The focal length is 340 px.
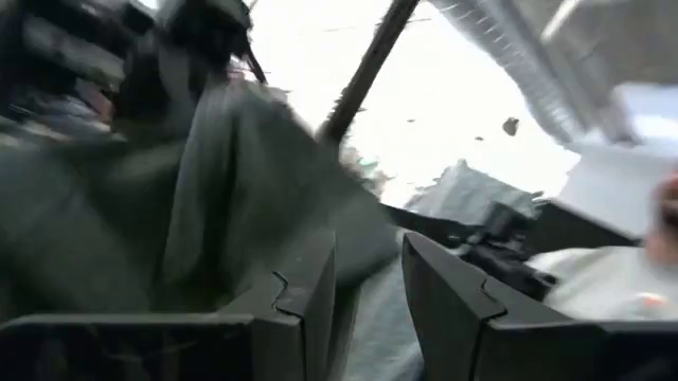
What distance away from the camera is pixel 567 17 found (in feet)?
7.132

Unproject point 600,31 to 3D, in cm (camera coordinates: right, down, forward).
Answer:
(168.9, -106.2, 221.4)

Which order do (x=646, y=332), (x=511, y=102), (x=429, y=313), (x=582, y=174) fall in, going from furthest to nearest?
(x=511, y=102), (x=582, y=174), (x=429, y=313), (x=646, y=332)

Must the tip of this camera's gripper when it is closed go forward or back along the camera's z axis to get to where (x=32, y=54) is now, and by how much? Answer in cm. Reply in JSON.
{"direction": "forward", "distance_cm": 9.0}

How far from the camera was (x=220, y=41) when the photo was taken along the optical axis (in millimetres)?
257

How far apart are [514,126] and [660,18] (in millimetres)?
1240

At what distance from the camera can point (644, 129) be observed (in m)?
2.514

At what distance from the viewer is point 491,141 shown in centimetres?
323.8

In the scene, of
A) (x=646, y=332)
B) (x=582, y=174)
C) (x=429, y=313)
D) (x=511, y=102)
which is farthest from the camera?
(x=511, y=102)

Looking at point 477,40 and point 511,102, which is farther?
point 511,102

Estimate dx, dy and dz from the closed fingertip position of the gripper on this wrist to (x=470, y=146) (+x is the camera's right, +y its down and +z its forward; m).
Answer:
(1.223, -0.468, 3.152)

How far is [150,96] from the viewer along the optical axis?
220 millimetres

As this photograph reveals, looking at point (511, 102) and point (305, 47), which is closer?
point (305, 47)

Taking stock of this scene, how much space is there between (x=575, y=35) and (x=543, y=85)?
1.787 ft

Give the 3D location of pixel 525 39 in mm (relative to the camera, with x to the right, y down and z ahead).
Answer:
(1350, -1127, 2485)

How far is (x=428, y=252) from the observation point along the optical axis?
0.288 feet

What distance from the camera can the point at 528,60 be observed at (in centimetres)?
264.6

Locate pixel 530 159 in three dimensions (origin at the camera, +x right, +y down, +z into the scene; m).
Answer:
(1.653, -0.301, 2.986)

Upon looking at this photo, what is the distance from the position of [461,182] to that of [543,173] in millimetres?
1014

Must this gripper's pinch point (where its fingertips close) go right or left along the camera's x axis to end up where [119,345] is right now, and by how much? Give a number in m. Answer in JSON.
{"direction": "left", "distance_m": 0.033}

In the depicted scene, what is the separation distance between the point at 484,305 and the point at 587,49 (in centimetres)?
300.3

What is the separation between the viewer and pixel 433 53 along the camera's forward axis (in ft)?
9.978

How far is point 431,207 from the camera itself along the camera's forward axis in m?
2.435

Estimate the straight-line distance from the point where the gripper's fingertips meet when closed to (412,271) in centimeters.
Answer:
1.7

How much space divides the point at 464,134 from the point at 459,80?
50.0 centimetres

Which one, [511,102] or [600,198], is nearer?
[600,198]

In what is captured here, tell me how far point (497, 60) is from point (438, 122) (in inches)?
29.44
